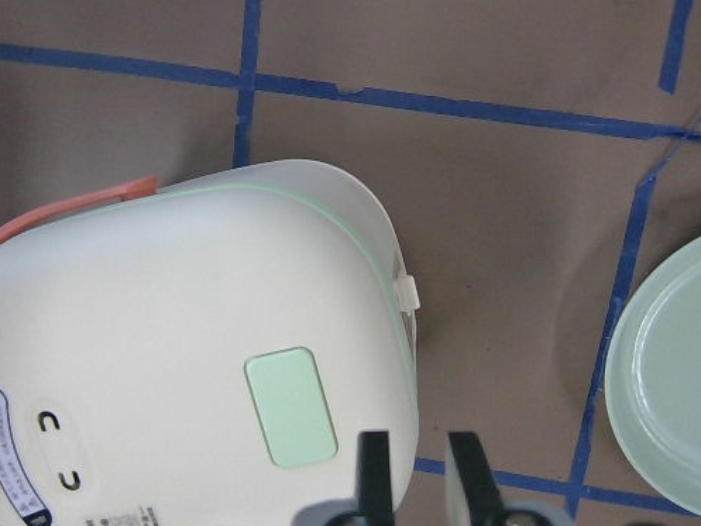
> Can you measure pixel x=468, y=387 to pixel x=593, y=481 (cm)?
Approximately 10.5 cm
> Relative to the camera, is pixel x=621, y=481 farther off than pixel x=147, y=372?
Yes
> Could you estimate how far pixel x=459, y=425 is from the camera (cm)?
Approximately 43.5 cm
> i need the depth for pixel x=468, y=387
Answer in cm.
Approximately 42.7 cm
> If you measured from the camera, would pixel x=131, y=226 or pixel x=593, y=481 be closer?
Pixel x=131, y=226
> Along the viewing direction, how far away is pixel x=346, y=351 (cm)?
Approximately 23.7 cm
